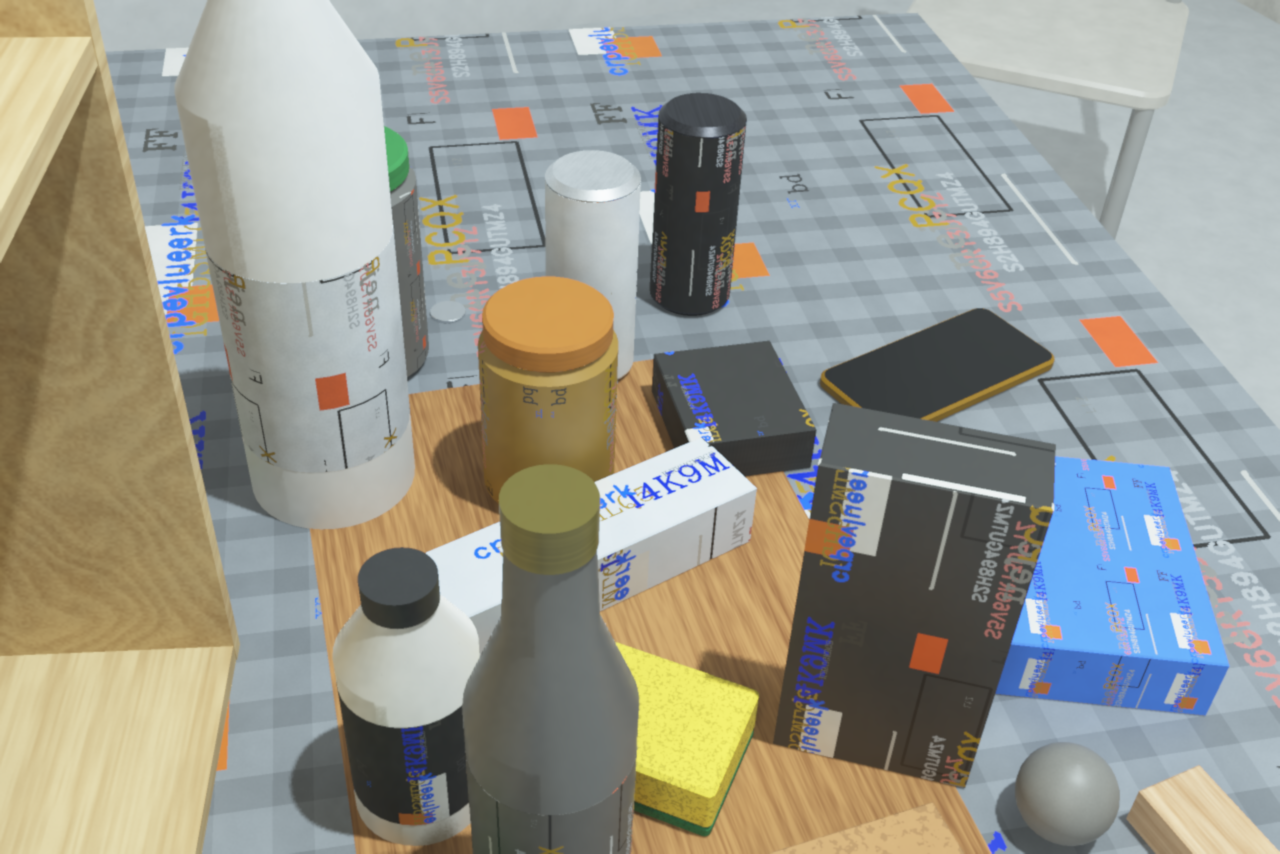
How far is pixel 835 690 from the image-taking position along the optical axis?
0.584 m

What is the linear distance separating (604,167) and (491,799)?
398 millimetres

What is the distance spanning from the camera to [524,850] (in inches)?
18.34

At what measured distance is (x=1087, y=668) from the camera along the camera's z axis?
0.627 meters

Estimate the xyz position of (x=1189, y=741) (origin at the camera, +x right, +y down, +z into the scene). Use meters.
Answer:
(0.255, 0.146, 0.628)

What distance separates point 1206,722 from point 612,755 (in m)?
0.337

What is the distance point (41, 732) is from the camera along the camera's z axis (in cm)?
59.6

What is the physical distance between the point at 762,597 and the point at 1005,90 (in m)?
2.661

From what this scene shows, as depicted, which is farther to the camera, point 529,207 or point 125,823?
point 529,207

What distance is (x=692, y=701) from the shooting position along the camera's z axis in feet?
1.953

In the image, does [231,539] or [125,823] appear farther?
[231,539]

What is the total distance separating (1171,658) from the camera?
618mm

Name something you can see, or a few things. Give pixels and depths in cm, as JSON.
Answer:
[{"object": "box", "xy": [911, 590], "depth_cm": 53.6}, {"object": "can", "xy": [696, 202], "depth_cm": 81.7}]

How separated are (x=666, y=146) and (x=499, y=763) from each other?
1.515ft

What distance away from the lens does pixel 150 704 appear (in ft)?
2.000

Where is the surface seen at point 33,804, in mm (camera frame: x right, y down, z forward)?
(-254, 158, 568)

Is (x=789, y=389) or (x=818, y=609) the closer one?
(x=818, y=609)

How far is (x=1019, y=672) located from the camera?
633mm
